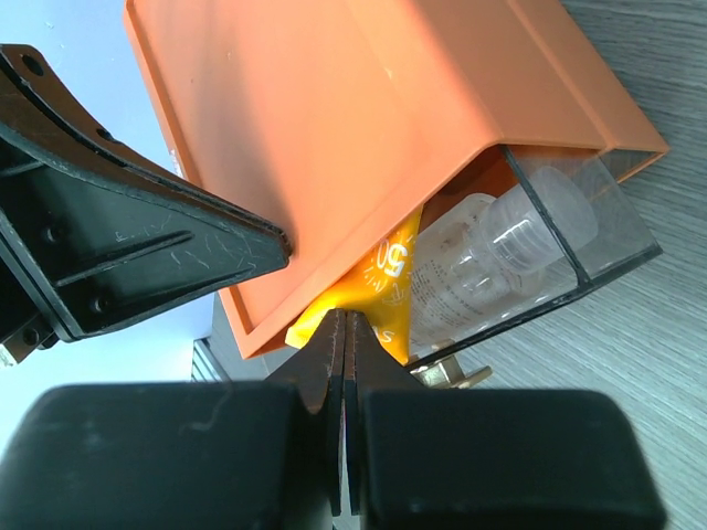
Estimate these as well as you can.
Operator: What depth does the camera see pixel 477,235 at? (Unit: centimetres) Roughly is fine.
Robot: It's roughly 14 centimetres from the lens.
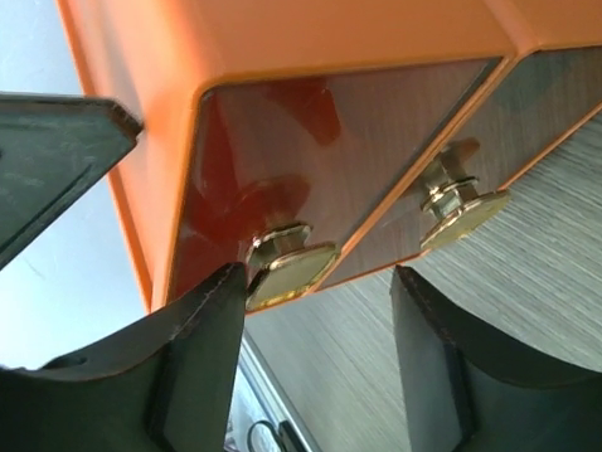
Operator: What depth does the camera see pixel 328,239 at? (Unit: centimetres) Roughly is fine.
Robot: It's roughly 17 centimetres from the lens.
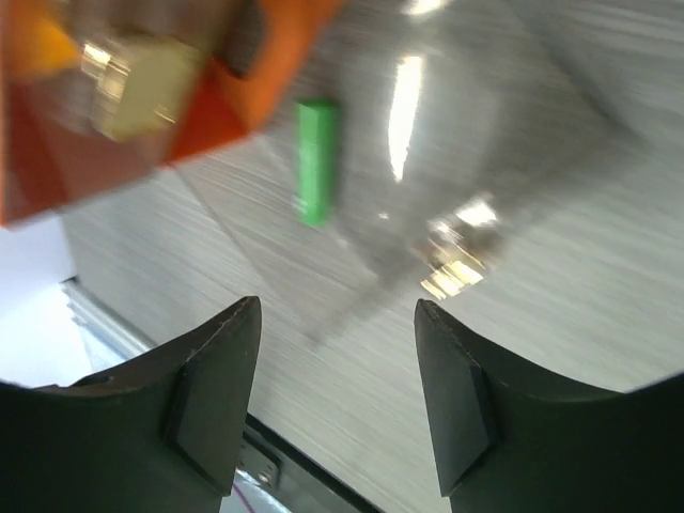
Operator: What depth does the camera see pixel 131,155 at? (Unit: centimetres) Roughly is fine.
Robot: It's roughly 18 centimetres from the lens.
